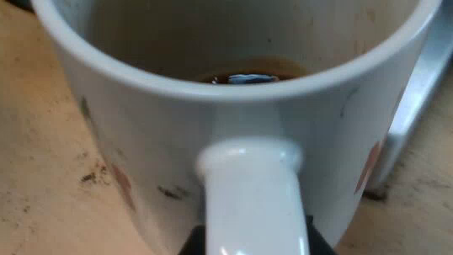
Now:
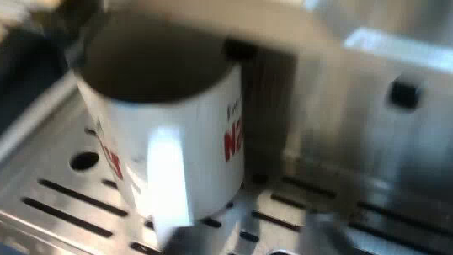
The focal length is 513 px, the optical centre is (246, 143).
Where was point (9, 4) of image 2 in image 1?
out of view
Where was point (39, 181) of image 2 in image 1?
out of view
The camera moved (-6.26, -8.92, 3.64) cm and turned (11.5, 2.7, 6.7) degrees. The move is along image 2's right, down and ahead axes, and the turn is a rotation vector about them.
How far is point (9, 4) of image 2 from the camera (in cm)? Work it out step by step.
Match in image 1: out of view, so can't triangulate
Depth: about 58.9 cm
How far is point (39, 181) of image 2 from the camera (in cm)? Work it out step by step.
Match in image 1: out of view, so can't triangulate
Depth: about 34.7 cm
